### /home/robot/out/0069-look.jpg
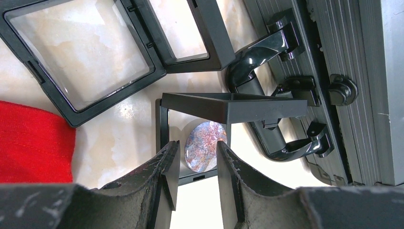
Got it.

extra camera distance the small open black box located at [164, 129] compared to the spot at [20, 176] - 4.2 centimetres
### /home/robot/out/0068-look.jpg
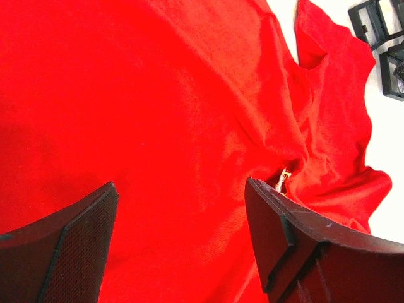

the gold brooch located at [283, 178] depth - 25.7 centimetres
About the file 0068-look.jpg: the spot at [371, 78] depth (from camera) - 42.7 centimetres
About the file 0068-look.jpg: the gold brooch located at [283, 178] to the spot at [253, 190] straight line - 13.2 centimetres
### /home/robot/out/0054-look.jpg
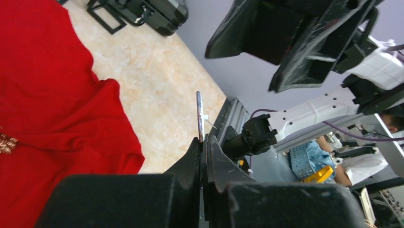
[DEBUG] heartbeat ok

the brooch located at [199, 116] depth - 12.9 centimetres
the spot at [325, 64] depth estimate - 17.3 centimetres
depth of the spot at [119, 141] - 33.9 centimetres
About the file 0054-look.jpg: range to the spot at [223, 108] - 72.9 centimetres
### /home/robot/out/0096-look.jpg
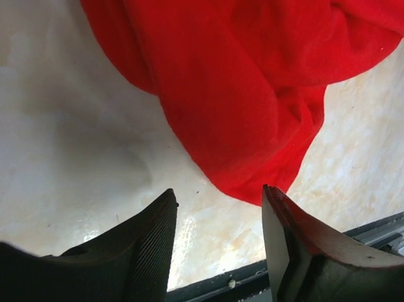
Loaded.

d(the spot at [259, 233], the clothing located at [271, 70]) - 15.7 centimetres
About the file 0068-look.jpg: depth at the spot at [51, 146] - 16.2 centimetres
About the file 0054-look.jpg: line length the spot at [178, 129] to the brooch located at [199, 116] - 36.8 centimetres
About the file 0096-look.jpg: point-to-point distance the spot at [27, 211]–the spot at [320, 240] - 11.4 centimetres
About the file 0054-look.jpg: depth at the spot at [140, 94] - 44.9 centimetres
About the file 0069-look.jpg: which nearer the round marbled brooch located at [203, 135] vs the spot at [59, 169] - the spot at [59, 169]
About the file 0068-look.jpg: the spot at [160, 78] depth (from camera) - 21.0 centimetres
